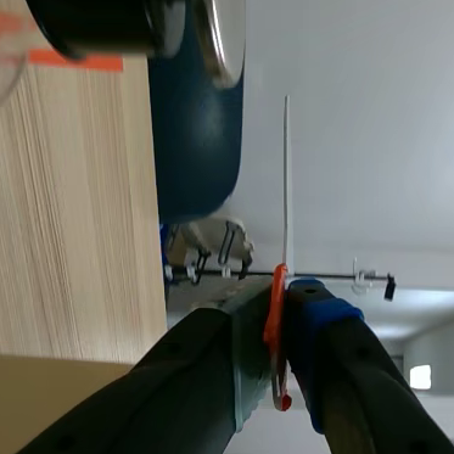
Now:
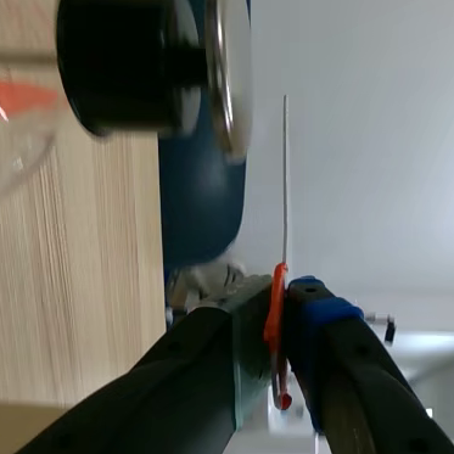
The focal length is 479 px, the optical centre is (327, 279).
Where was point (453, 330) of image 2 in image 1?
[452, 288]
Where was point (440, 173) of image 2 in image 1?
[443, 126]
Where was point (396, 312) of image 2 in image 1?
[395, 269]
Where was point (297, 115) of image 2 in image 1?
[296, 63]
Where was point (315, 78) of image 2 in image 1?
[315, 23]
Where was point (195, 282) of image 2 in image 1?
[194, 239]
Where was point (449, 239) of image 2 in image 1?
[451, 195]
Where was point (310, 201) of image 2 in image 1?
[310, 155]
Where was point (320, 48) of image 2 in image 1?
out of view
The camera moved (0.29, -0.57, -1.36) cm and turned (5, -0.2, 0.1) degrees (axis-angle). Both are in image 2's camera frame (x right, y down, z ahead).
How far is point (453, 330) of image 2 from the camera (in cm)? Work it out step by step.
Match in image 1: (452, 288)
Lens distortion: small
Corrected for the turn = (452, 288) rotated by (-5, 0.2, -0.1) degrees = (455, 330)
Disparity in x = 455 - 453 = 2 px, too small to triangulate
Depth by eye ~ 254.3 cm
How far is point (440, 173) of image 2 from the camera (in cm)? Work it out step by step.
Match in image 1: (443, 126)
Lens distortion: small
Corrected for the turn = (443, 126) rotated by (-5, 0.2, -0.1) degrees = (442, 171)
Disparity in x = 442 - 440 = 2 px, too small to triangulate
Depth by eye ~ 155.1 cm
